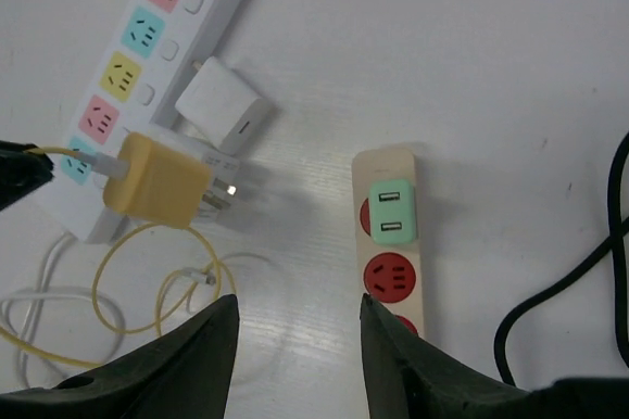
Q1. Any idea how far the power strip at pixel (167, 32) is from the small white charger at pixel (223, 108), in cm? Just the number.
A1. 8.4

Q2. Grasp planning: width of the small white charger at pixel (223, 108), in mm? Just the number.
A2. 63

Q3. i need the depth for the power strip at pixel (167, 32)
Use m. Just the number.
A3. 0.349

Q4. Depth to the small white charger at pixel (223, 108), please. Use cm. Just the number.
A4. 33.7

